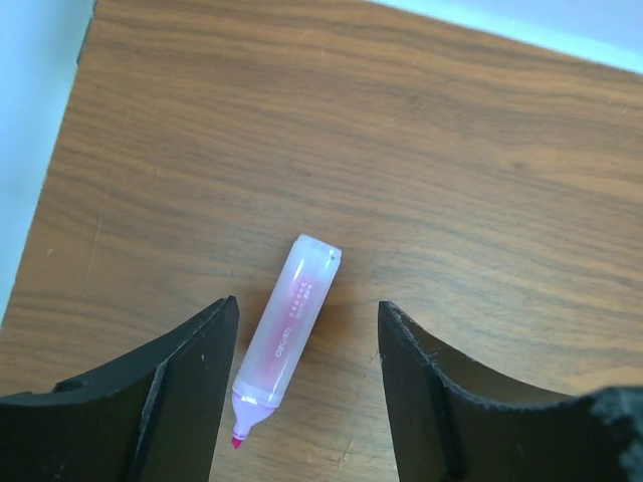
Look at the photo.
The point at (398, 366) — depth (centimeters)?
10.8 centimeters.
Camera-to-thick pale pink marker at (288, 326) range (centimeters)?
17.1 centimeters.
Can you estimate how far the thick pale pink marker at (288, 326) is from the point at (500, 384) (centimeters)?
11.0 centimeters.
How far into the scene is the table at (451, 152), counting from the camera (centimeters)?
18.8 centimeters.
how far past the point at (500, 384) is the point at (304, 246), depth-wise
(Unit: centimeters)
10.1 centimeters.
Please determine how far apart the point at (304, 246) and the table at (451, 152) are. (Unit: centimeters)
8.4 centimeters.
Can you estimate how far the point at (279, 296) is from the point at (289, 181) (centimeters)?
5.5 centimeters.
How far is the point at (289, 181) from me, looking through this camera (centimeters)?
18.6 centimeters.
